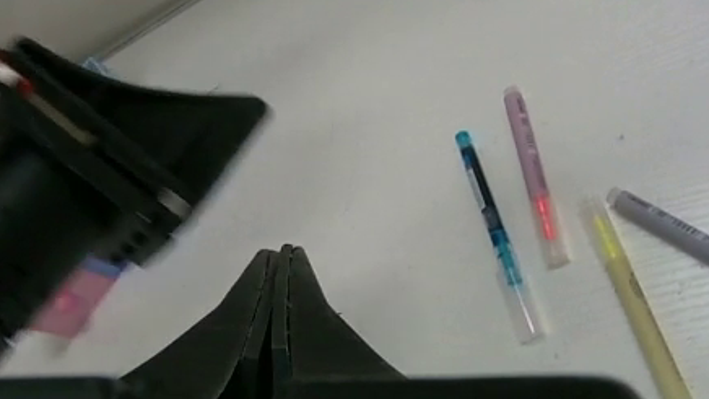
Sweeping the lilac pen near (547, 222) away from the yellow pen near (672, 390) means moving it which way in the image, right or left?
left

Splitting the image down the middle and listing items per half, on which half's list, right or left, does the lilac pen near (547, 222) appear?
right

